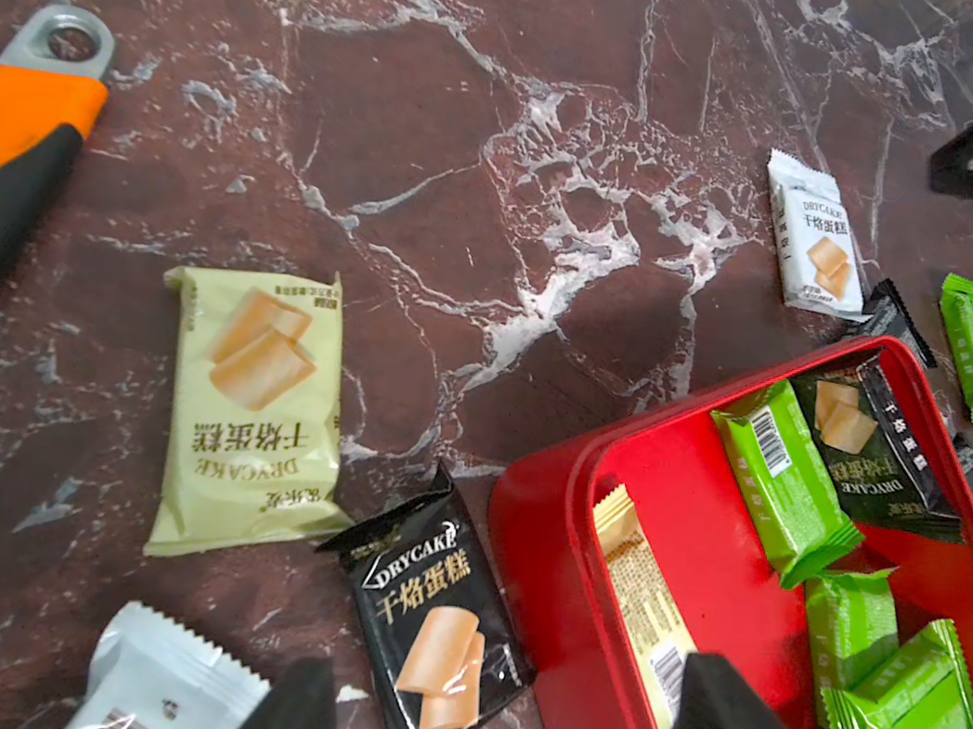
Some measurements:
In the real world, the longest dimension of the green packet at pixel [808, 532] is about 7.7 centimeters.
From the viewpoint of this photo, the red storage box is 18.1 centimeters away.
